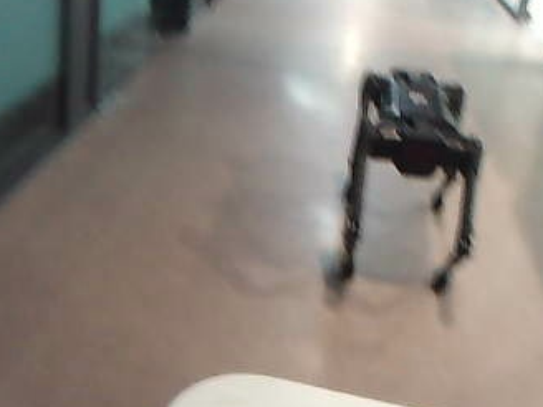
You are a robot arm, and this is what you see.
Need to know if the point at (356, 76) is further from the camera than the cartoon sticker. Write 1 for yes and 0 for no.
I can't find the cartoon sticker in this picture.
Could you estimate how far the corridor floor located at (129, 263) is from the camera? Report lengths in metres.
Depth: 2.05 meters.
Measure the straight-line distance from the point at (270, 239) to the point at (396, 270). Report lengths in metres.
That's roughly 0.38 meters.
Give a pixel on the robot dog, and its distance along the optical axis in metres.
(413, 167), 1.89 meters
